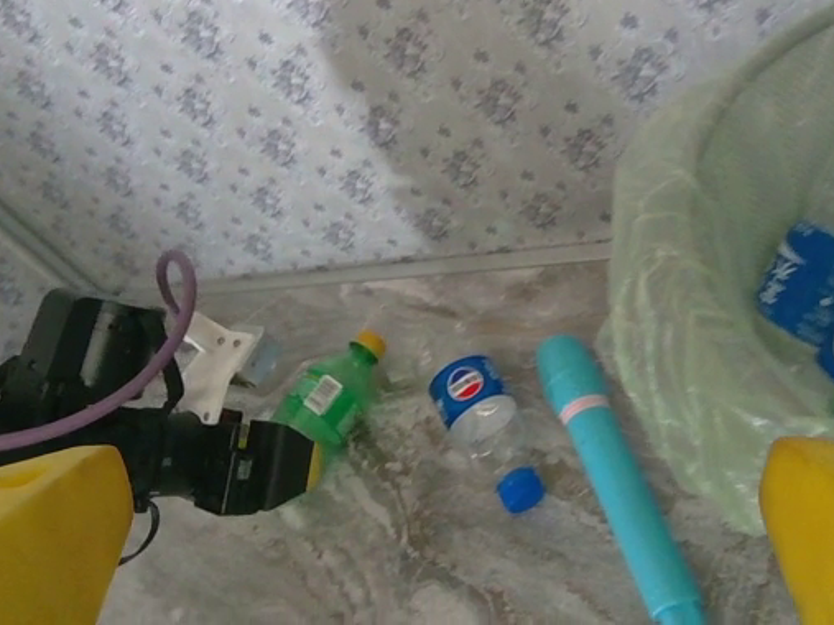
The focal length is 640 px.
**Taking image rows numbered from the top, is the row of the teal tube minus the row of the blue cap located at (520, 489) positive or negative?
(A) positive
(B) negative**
(B) negative

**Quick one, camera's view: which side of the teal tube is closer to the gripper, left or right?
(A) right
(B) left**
(B) left

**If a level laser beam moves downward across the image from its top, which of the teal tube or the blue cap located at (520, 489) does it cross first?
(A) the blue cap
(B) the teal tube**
(B) the teal tube

